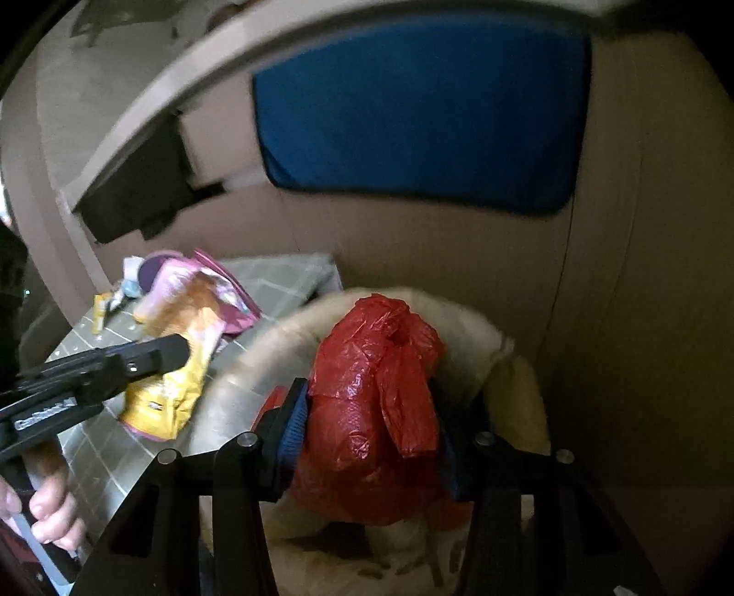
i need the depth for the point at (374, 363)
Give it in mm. Estimated at 106 millimetres.
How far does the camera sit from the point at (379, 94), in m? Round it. The camera is 0.22 metres from the point at (379, 94).
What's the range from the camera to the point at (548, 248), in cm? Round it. Roughly 27 centimetres.
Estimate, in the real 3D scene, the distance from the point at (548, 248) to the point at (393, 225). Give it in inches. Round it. approx 7 inches
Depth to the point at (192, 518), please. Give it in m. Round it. Roughly 0.05 metres.
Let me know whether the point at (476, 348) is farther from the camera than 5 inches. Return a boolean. True
